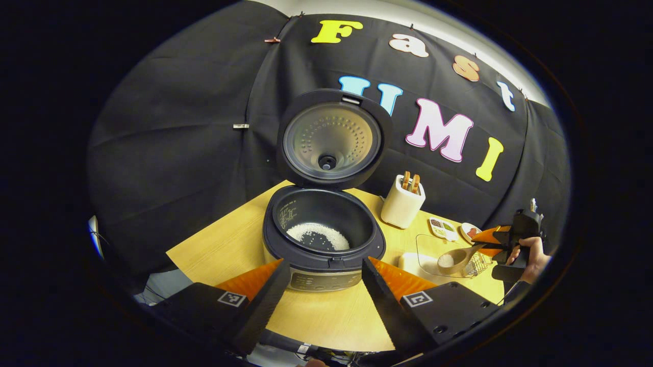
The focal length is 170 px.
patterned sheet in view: N
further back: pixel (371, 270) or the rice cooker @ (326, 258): the rice cooker @ (326, 258)
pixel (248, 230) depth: 16.3 inches
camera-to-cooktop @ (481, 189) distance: cooktop not visible
